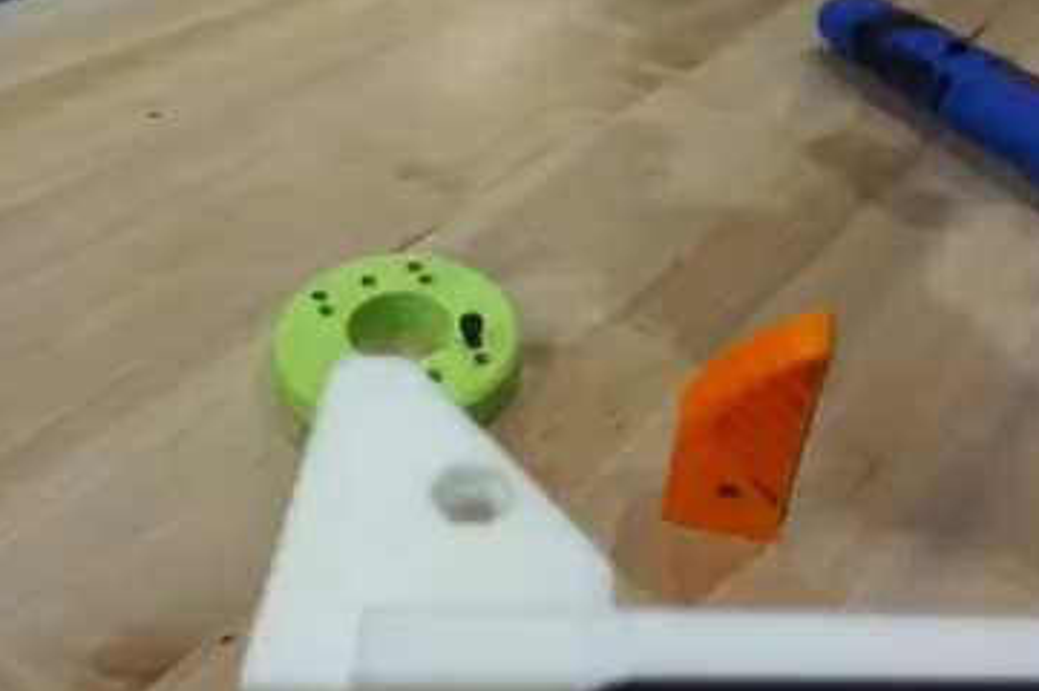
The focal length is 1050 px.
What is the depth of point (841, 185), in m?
0.520
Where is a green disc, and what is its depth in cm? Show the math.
Location: (407, 306)
Edges: (274, 341), (519, 337)
Apparent size = sqrt((519 - 274)^2 + (341 - 337)^2) = 245 px
Physical size ≈ 8.7 cm
Distance from the camera = focal length * physical size / apparent size = 1050 * 8.7 / 245 = 37.3 cm
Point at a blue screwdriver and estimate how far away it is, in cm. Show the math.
Location: (1014, 113)
Edges: (982, 145), (1021, 68)
Apparent size = sqrt((1021 - 982)^2 + (145 - 68)^2) = 86 px
Physical size ≈ 4.4 cm
Distance from the camera = focal length * physical size / apparent size = 1050 * 4.4 / 86 = 53.7 cm
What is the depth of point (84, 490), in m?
0.338
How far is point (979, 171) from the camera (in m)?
0.542
